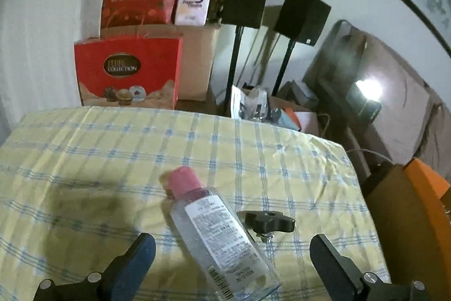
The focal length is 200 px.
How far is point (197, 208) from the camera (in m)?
0.141
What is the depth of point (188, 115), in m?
0.266
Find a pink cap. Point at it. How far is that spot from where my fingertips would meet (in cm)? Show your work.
Where the fingertips would meet: pixel (231, 232), depth ≈ 13.1 cm
Pink cap: pixel (182, 180), depth ≈ 16.4 cm
Ahead = object depth - fingertip depth = 16.4 - 13.1 = 3.3 cm
Right of the fingertips ≈ -4.1 cm
Down from the fingertips ≈ -3.5 cm
Distance = sqrt(ahead^2 + right^2 + down^2) = sqrt(3.3^2 + (-4.1)^2 + (-3.5)^2) = 6.3 cm
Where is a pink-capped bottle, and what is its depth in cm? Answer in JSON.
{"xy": [241, 275], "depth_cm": 11.5}
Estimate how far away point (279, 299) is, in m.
0.136
